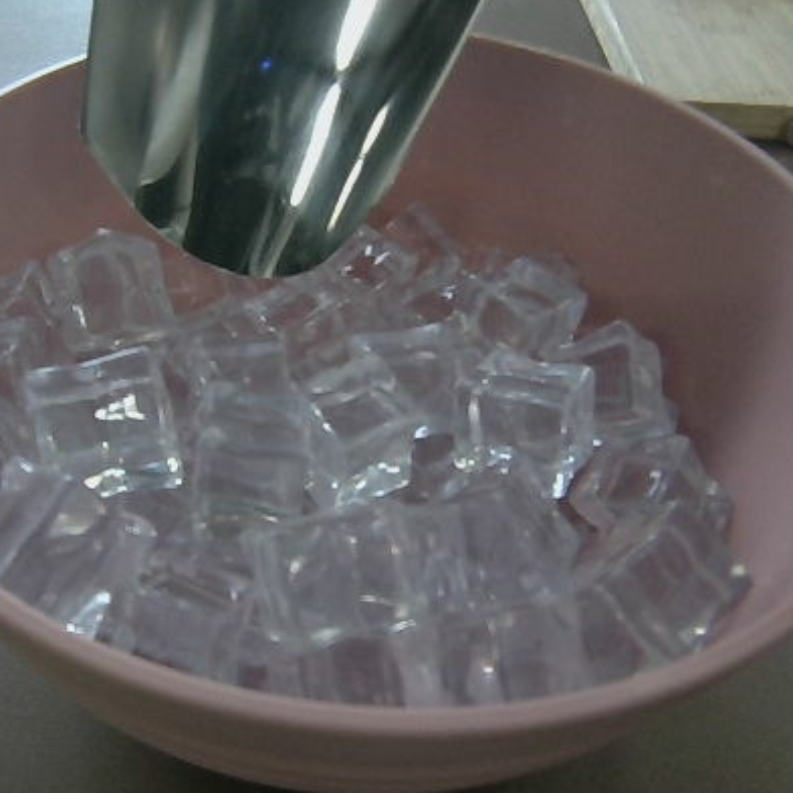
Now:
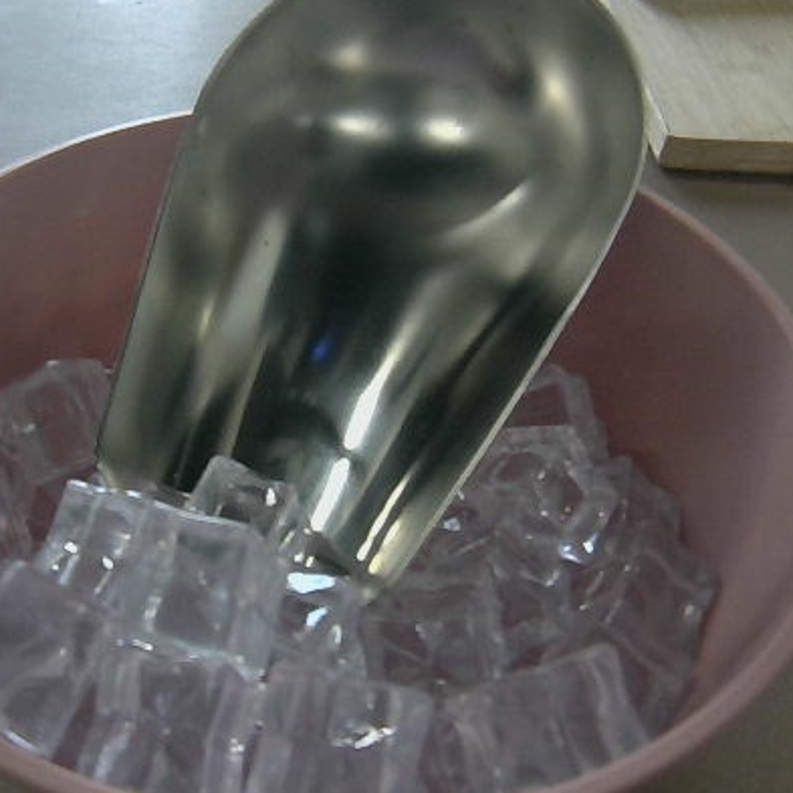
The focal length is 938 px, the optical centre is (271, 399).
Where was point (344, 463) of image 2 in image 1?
moved
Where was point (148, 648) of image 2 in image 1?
moved
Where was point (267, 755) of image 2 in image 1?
moved
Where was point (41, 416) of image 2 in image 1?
moved
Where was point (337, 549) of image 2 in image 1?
moved
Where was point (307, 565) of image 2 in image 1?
moved
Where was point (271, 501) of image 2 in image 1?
moved
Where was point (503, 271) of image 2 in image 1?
moved
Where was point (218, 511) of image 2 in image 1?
moved
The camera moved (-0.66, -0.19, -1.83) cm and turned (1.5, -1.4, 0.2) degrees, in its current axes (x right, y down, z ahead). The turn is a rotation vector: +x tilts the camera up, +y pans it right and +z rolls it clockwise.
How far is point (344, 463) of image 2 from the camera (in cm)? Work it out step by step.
Same point in image 1: it moved, so can't triangulate
Depth by eye: about 20.1 cm
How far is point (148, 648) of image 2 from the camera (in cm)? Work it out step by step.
Same point in image 1: it moved, so can't triangulate
Depth by eye: about 16.2 cm
